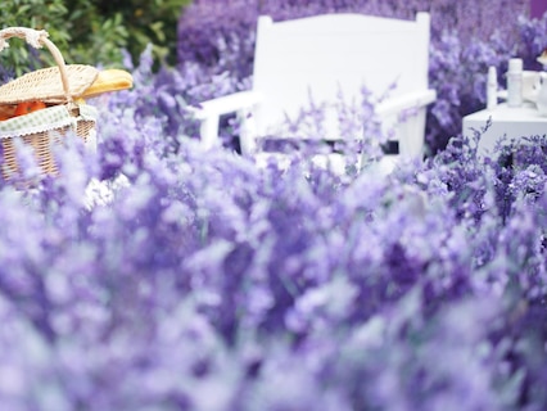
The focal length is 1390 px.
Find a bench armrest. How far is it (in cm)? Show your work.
Pixel: (222, 108)
Endpoints: (200, 127), (256, 91)
Apparent size = √((256 - 200)² + (127 - 91)²) = 67 px
Actual size ≈ 20.1 cm
Distance from the camera = focal length × actual size / apparent size = 1390 × 20.1 / 67 = 417.0 cm
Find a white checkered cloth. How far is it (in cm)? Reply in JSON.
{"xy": [19, 123], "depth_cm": 318.8}
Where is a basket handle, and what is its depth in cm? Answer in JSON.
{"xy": [32, 40], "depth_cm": 337.4}
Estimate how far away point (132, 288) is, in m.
2.183
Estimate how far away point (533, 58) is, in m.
4.937
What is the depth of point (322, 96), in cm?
467.5
